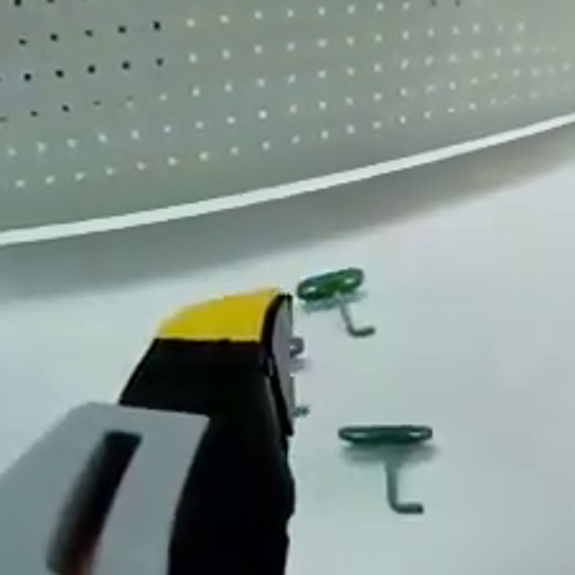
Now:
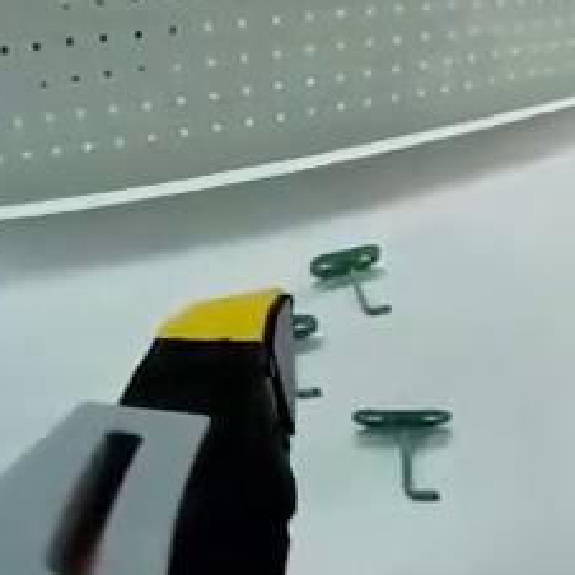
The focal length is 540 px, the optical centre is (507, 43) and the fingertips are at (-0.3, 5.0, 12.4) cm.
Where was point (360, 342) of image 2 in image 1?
[345, 362]
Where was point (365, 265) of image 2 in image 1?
[349, 288]
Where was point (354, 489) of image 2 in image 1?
[341, 504]
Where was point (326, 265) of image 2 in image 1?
[312, 288]
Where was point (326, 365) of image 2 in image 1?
[312, 385]
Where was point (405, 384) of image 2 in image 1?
[389, 402]
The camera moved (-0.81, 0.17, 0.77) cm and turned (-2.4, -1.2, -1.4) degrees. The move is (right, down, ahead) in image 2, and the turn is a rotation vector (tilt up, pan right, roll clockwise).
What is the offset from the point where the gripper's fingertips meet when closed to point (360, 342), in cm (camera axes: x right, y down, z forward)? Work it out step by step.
Same point in image 1: (345, 362)
Lens distortion: too large to triangulate
Estimated depth ≈ 25.1 cm
Right of the camera ≈ -8.0 cm
Down from the camera ≈ 16.1 cm
Offset = (right, down, depth) - fingertips = (-8.0, 16.1, 25.1) - (-0.3, 5.0, 12.4) = (-7.7, 11.1, 12.7) cm
Between the fingers? no
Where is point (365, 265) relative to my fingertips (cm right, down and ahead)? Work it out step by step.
Same point in image 1: (349, 288)
Lens distortion: too large to triangulate
Estimated depth ≈ 30.4 cm
Right of the camera ≈ -8.8 cm
Down from the camera ≈ 13.7 cm
Offset = (right, down, depth) - fingertips = (-8.8, 13.7, 30.4) - (-0.3, 5.0, 12.4) = (-8.5, 8.7, 18.0) cm
Between the fingers? no
